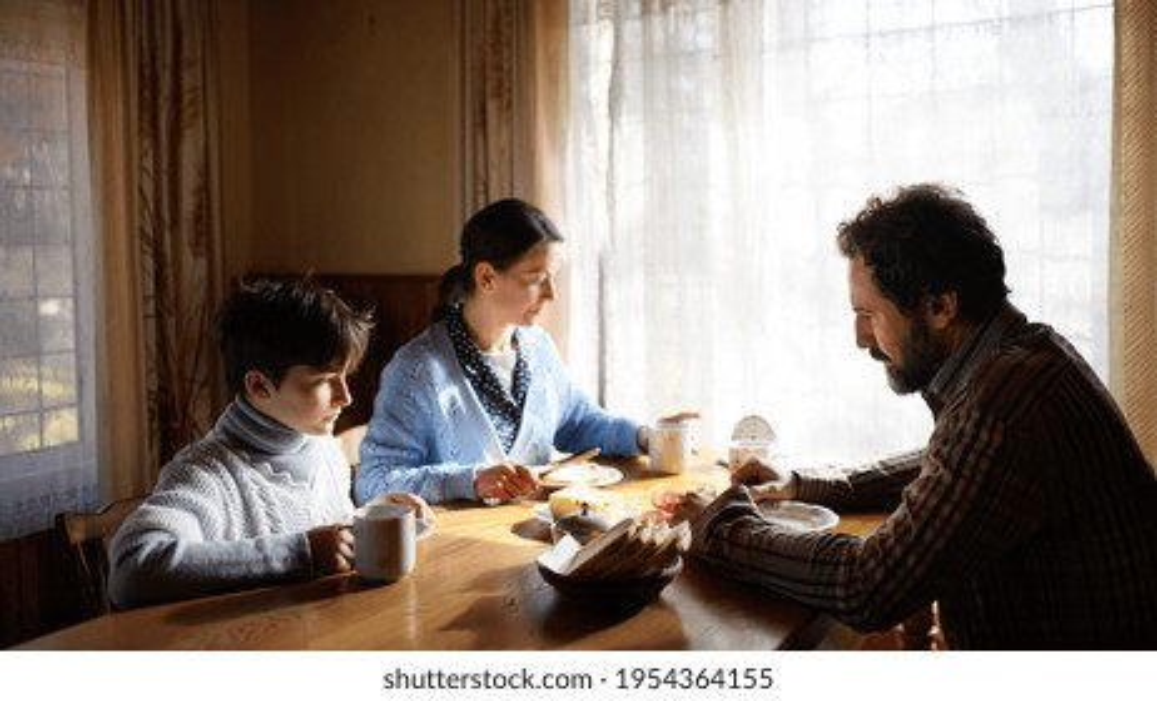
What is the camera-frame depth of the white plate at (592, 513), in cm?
159.2
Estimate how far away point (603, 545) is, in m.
1.182
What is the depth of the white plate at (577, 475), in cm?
181.6
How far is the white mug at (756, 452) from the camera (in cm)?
179.8
